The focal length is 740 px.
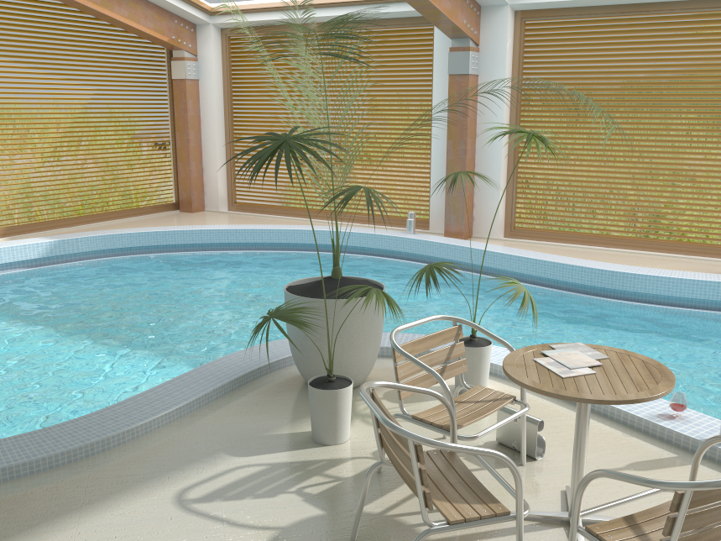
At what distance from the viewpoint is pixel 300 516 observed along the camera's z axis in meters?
3.33

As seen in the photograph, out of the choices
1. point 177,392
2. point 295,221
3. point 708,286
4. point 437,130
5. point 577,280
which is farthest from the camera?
point 295,221

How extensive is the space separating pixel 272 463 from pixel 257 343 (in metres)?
2.83

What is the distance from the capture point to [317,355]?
15.2ft

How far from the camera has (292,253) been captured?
10625 mm

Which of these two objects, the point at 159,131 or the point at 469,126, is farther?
the point at 159,131

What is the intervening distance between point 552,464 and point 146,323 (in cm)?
458

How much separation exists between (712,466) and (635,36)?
6.95 metres

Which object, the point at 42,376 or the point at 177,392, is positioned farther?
the point at 42,376

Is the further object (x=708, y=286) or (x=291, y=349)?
(x=708, y=286)

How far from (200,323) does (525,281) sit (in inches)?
154

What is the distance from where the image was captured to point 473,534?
3.18m

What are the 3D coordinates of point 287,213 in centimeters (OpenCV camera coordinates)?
(-120, -93, 1232)

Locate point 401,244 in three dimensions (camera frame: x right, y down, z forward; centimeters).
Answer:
(56, -34, 1006)

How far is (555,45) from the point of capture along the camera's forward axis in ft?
32.2

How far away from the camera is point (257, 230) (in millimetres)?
10665

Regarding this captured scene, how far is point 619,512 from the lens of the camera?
3351mm

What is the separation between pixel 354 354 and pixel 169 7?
8.77 metres

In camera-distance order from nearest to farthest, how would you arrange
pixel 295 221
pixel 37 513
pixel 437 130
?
pixel 37 513 → pixel 437 130 → pixel 295 221

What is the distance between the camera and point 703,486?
7.07 feet

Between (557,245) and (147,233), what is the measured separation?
5.60 m

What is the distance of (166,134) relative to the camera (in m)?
17.3

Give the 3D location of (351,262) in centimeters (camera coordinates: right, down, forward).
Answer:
(-12, -11, 1001)
